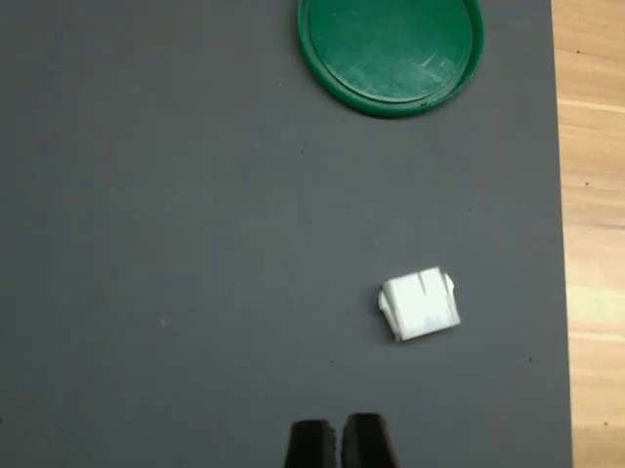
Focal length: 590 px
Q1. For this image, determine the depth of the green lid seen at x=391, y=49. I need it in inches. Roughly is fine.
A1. 11 in

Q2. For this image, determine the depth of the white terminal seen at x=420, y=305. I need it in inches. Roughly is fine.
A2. 9 in

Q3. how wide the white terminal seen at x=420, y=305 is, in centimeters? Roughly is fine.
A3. 3 cm

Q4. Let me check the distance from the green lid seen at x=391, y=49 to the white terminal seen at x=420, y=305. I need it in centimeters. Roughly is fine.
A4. 12 cm

